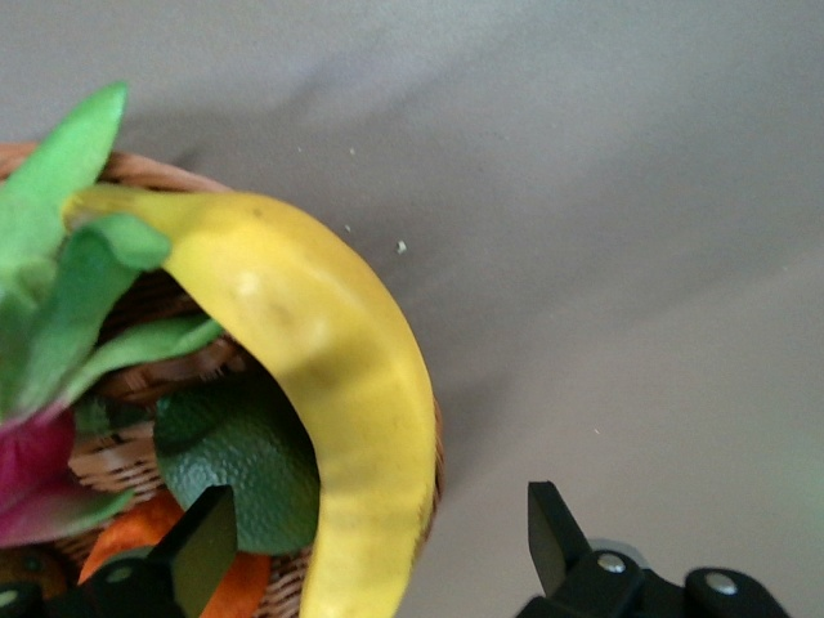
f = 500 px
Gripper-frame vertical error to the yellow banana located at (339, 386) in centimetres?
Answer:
Moving 4.6 cm up aligns it.
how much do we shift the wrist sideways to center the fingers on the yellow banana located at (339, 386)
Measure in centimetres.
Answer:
0.8 cm to the left, more or less.
